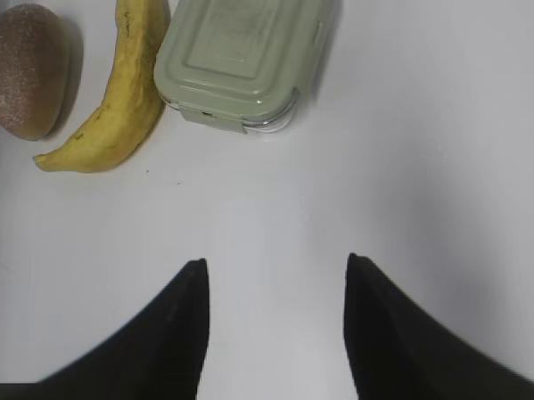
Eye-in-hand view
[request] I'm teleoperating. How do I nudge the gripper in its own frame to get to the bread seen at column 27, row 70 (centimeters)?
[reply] Measured from the fingertips in gripper coordinates, the bread seen at column 27, row 70 lies 17.8cm to the left, 2.4cm up and 24.1cm forward.
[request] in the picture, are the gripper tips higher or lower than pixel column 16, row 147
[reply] The gripper tips are lower in the picture.
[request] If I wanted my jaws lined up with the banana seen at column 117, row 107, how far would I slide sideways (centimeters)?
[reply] For the banana seen at column 117, row 107: 11.2cm to the left.
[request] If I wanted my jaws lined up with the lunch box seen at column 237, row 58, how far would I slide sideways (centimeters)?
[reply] For the lunch box seen at column 237, row 58: 2.1cm to the left.
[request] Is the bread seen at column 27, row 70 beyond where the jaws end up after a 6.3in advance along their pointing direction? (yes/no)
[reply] Yes
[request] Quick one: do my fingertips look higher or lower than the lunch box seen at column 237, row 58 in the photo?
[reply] In the photo, the fingertips appear lower than the lunch box seen at column 237, row 58.
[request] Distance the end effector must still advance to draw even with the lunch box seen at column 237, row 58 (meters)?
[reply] Around 0.204m to go.
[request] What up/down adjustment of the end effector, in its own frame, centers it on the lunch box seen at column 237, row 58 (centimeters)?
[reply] In the gripper's frame, the vertical correction needed to align with the lunch box seen at column 237, row 58 is 3.7cm up.
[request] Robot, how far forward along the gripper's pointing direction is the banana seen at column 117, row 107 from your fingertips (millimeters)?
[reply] 225mm ahead.
